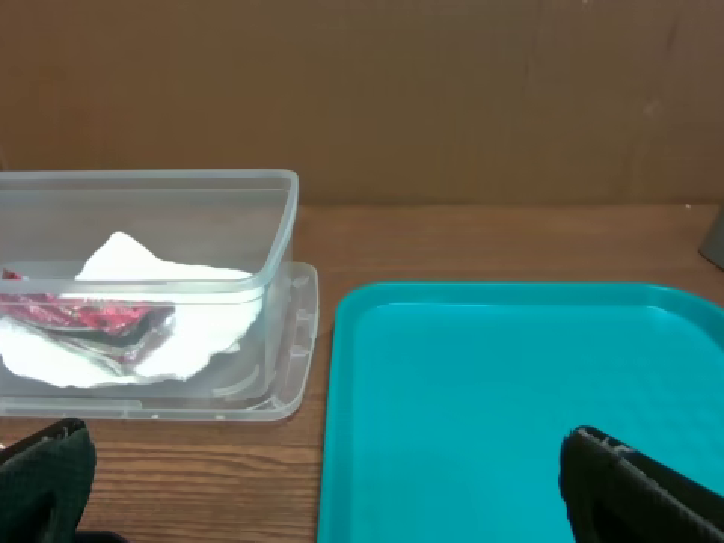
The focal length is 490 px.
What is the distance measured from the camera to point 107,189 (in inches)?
16.48

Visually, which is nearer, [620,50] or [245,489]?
[245,489]

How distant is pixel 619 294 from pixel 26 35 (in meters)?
0.650

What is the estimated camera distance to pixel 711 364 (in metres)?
0.361

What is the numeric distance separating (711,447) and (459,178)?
38.2cm

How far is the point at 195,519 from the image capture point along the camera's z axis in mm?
251

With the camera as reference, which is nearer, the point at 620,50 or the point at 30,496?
the point at 30,496

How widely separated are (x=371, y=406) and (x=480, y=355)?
9.7 cm

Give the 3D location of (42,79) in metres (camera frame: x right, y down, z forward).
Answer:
(-0.363, -0.219, 0.532)

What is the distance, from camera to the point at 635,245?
0.524m

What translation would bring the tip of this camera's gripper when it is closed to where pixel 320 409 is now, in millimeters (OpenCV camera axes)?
(-21, 57, 226)

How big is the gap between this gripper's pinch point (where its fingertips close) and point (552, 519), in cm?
21.3

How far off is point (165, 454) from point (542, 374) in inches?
10.03

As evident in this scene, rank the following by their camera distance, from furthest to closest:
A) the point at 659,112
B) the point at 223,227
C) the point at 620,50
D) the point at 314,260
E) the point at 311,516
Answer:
the point at 659,112, the point at 620,50, the point at 314,260, the point at 223,227, the point at 311,516

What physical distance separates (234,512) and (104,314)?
0.550ft

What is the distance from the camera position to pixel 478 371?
13.85 inches

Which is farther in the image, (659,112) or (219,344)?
(659,112)

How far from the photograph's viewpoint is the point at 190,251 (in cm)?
44.9

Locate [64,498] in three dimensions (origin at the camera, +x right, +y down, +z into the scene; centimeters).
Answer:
(-5.2, 4.0, 8.2)

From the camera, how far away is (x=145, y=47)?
1.697ft

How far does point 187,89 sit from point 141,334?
13.05 inches

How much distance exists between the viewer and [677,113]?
56.6 centimetres

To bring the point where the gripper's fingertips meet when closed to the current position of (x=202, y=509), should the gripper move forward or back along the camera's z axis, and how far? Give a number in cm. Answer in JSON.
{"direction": "forward", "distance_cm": 16.2}

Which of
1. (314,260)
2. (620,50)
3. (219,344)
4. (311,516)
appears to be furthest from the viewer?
(620,50)

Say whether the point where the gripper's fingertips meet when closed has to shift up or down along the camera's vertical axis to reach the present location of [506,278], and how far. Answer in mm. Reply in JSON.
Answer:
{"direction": "up", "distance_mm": 28}

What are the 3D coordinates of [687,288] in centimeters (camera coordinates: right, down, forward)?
(28.9, 1.5, 45.2)

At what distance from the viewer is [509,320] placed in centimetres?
40.5
